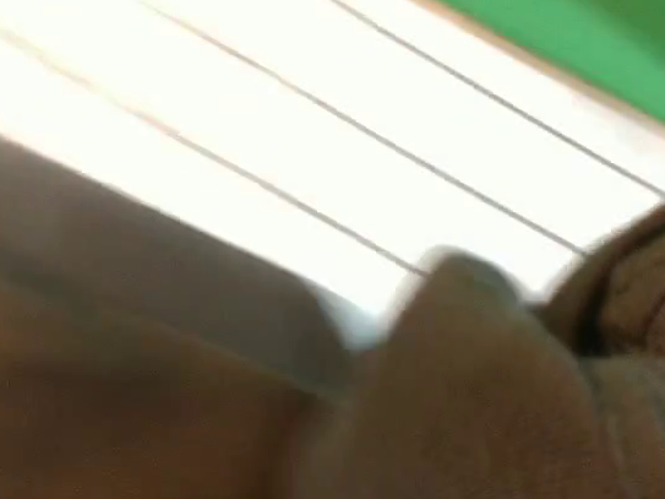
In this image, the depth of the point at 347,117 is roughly 16.0 inches.
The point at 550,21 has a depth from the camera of 17.0 inches.
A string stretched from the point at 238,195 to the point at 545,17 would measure 5.5 inches.
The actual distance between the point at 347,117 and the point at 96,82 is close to 3.5 inches.
